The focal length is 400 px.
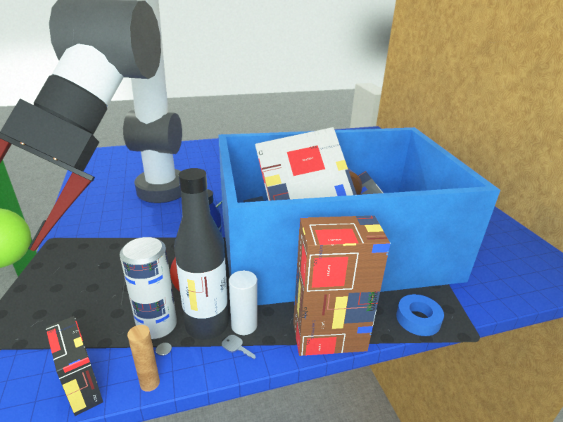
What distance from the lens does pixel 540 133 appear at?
74.1 centimetres

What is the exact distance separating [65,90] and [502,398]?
1.053 metres

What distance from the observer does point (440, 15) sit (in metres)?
0.957

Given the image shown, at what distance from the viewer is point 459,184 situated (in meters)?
0.626

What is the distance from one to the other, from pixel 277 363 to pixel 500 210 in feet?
2.030

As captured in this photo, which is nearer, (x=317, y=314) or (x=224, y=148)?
(x=317, y=314)

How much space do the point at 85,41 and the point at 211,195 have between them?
25.6 cm

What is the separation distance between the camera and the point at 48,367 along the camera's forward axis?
0.489m

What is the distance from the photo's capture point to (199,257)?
18.05 inches

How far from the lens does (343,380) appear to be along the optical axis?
1537 mm

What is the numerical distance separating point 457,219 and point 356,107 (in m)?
2.406

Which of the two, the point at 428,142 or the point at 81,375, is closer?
the point at 81,375

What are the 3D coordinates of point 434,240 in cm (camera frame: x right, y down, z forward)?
(22.6, 4.4, 58.4)

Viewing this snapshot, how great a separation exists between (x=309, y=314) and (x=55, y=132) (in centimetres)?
34.5

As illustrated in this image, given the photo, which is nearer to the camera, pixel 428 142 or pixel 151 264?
pixel 151 264

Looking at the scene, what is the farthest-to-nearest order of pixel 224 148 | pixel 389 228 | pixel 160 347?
pixel 224 148 → pixel 389 228 → pixel 160 347

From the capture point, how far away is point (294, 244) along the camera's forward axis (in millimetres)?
540

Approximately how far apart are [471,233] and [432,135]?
520mm

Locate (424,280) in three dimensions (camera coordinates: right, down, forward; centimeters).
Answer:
(22.6, 10.9, 62.4)

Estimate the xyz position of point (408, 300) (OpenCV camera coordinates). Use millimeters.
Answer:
(185, 131, 577)

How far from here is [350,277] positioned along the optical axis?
0.449m

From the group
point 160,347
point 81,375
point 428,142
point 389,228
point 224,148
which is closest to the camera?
point 81,375

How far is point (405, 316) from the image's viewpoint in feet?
1.803
